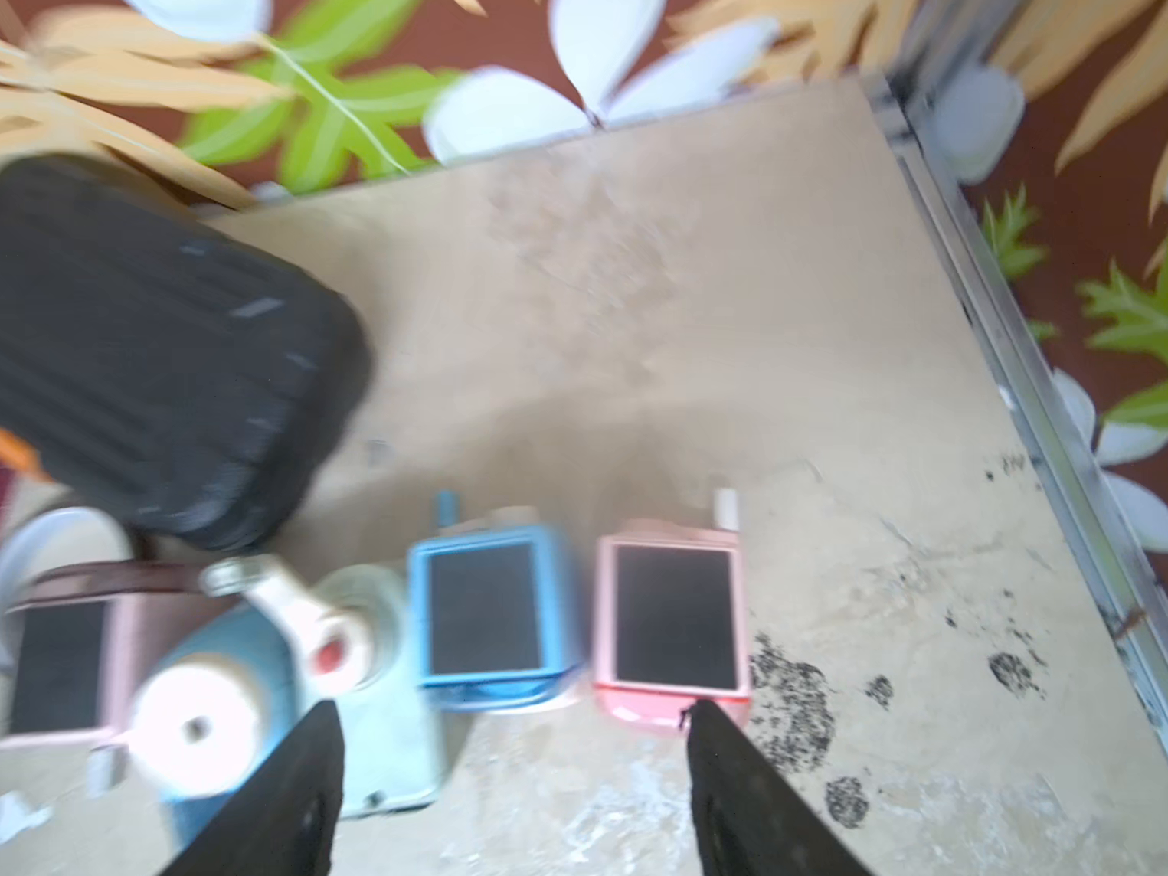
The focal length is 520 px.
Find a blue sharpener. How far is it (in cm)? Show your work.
Pixel: (496, 617)
Opposite edges: (415, 632), (577, 607)
Size in pixels = √((577 - 415)² + (632 - 607)²) = 164 px
Actual size ≈ 5.9 cm
Distance from the camera = focal length × actual size / size in pixels = 520 × 5.9 / 164 = 18.7 cm
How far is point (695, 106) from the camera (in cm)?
34.6
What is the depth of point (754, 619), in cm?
25.3
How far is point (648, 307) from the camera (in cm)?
30.6
